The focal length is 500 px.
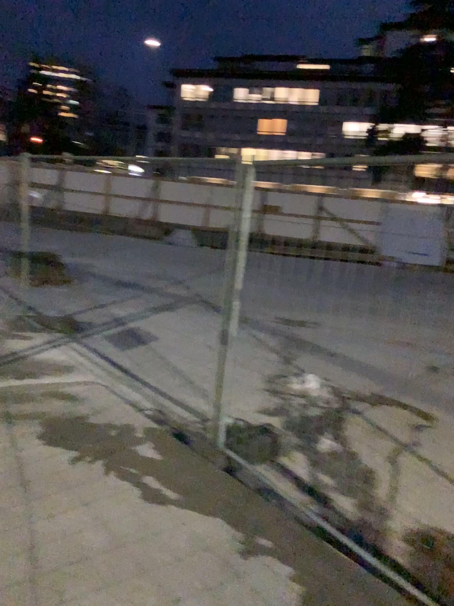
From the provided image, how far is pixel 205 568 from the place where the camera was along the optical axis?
83.0 inches

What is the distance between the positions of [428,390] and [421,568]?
2538mm

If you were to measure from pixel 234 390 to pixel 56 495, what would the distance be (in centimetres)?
212

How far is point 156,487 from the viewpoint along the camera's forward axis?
8.96ft

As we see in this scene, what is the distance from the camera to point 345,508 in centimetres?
290

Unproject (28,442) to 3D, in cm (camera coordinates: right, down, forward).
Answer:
(-125, 93, 318)

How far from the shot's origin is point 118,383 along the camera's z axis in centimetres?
440

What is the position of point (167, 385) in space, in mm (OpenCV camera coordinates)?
(-506, 777, 4363)

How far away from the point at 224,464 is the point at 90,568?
1171 millimetres

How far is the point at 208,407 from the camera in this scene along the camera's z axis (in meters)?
4.03

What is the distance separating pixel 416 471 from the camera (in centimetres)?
346

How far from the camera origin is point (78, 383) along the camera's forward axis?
432cm

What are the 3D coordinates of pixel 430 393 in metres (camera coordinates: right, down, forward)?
(1.94, 0.91, 4.76)

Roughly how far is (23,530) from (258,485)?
1.27m

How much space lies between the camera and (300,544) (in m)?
2.37

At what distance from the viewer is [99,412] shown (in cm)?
375

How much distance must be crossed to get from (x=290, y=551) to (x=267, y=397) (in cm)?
211
